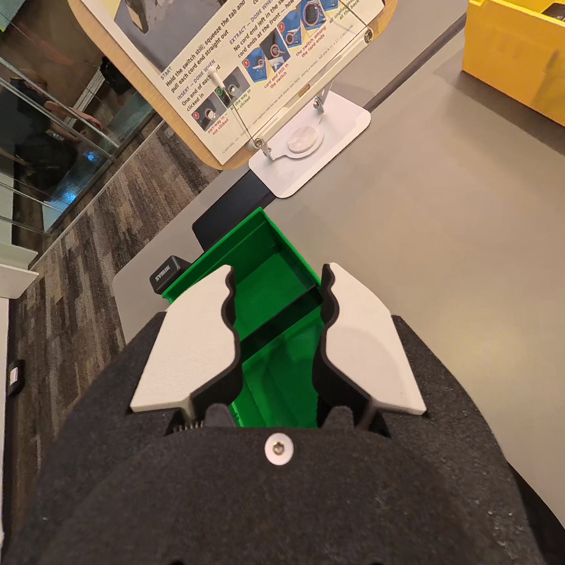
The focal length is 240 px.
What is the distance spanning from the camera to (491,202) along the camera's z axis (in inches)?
12.57

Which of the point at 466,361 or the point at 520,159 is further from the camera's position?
the point at 520,159

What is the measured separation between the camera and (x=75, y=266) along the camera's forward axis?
2.218 meters

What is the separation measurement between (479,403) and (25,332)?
3.347m

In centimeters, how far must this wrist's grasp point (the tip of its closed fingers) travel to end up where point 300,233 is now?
29.8

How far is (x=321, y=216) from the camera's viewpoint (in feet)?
1.381

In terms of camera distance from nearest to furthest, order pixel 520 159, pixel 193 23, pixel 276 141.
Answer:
pixel 193 23
pixel 520 159
pixel 276 141

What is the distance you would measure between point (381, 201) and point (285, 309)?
237mm

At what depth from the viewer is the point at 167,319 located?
0.286ft

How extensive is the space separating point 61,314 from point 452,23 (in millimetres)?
2886

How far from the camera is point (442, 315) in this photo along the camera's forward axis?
0.306 m

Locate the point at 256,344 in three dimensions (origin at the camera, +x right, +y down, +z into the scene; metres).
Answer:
(-0.040, 0.095, 0.366)

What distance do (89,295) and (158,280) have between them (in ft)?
6.715

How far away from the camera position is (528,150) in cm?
31.8

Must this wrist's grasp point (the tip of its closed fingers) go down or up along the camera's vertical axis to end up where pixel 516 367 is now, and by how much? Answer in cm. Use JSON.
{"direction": "down", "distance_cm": 10.3}

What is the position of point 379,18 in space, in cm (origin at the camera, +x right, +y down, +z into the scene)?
(12.9, -34.9, 31.4)

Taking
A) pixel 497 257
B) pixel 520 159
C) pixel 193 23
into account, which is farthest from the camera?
pixel 520 159

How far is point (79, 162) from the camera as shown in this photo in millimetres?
2806

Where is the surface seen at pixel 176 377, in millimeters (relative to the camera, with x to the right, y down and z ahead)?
(-30, 27, 67)

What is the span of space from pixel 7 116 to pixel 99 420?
13.657ft

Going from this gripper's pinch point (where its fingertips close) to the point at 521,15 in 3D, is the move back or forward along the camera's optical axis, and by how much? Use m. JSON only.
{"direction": "forward", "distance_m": 0.123}

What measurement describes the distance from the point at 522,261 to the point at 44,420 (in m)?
2.735

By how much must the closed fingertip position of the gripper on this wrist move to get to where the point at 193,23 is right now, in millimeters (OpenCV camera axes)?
(-96, -274, 116)

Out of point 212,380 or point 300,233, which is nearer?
point 212,380

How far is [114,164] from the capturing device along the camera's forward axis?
2.482m

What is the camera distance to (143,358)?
72mm

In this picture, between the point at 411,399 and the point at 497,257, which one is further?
the point at 497,257
